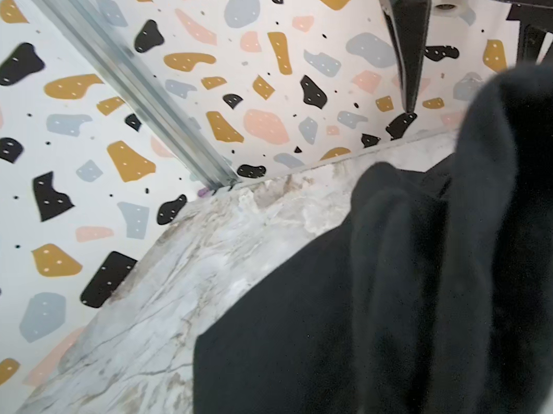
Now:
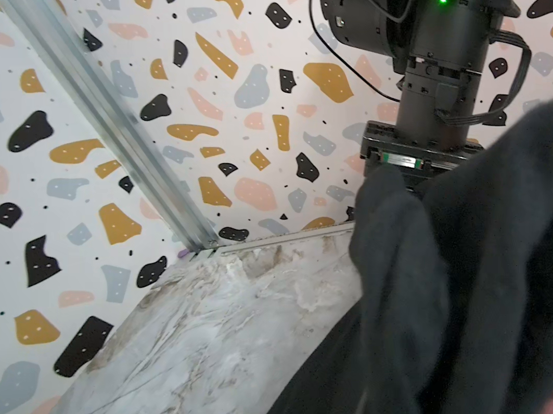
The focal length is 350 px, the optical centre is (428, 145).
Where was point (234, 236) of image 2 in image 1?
[252, 174]
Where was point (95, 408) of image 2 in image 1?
[112, 334]
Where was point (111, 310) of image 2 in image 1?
[132, 246]
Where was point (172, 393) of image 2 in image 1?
[182, 319]
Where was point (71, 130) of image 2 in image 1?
[64, 64]
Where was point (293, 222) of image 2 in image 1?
[308, 155]
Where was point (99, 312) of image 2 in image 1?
[121, 248]
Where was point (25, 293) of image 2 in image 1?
[39, 228]
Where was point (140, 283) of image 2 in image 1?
[160, 220]
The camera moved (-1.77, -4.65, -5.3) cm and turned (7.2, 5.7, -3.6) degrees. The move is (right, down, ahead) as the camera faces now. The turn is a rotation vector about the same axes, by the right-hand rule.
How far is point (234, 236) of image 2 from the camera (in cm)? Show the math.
Match in image 1: (252, 174)
Lens distortion: small, but non-square pixels can throw off triangulation
Estimated depth ≈ 52.5 cm
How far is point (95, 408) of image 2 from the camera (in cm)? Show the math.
Match in image 1: (112, 334)
Lens distortion: small, but non-square pixels can throw off triangulation
Estimated depth ≈ 30.3 cm
